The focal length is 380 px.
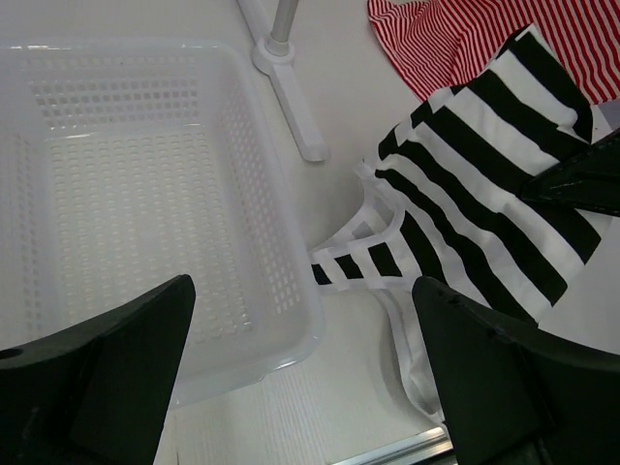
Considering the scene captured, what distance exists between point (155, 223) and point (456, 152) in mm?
315

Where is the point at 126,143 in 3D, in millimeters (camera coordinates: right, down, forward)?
(-218, -109, 442)

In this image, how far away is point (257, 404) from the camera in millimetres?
375

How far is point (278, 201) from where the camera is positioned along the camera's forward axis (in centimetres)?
35.1

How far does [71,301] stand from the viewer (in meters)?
0.36

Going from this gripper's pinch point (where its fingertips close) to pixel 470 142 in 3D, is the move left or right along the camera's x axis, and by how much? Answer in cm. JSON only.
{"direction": "right", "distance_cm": 12.8}

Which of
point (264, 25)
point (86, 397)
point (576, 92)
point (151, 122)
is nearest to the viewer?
point (86, 397)

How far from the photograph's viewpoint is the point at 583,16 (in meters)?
0.51

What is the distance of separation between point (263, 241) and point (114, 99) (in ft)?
0.76

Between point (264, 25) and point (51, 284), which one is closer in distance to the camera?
point (51, 284)

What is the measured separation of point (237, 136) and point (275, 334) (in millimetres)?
218

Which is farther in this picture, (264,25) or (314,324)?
(264,25)

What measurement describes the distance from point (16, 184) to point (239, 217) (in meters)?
0.22

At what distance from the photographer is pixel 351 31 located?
62.3cm

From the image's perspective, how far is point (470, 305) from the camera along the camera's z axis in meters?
0.11

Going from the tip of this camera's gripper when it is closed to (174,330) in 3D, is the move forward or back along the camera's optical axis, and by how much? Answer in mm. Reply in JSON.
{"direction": "back", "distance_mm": 22}

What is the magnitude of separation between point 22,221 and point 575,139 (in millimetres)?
478

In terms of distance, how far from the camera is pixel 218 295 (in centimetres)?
40.4

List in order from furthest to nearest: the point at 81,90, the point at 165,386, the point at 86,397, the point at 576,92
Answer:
the point at 81,90 > the point at 576,92 > the point at 165,386 > the point at 86,397

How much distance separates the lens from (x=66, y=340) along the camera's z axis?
83 millimetres

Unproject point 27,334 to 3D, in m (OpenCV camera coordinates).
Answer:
(-0.246, 0.086, 0.324)

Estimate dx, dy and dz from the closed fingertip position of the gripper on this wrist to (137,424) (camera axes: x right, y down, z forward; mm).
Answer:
(-45, 31, -49)

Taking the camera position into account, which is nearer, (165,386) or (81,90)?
(165,386)

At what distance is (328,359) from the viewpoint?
1.342 ft

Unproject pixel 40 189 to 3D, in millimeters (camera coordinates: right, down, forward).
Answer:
(-285, -49, 393)

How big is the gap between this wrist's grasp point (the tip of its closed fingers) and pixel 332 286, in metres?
0.26

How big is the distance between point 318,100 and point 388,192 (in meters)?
0.24
